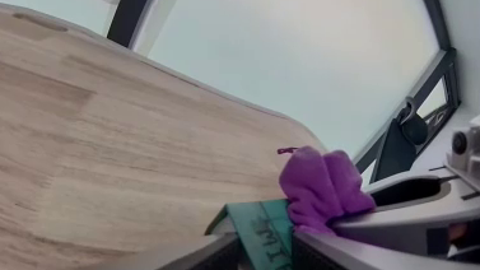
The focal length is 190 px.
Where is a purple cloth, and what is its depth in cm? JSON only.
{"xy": [320, 185], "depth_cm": 12.4}
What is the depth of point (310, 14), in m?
0.691
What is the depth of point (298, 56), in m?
0.797
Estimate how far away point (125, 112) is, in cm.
17.0
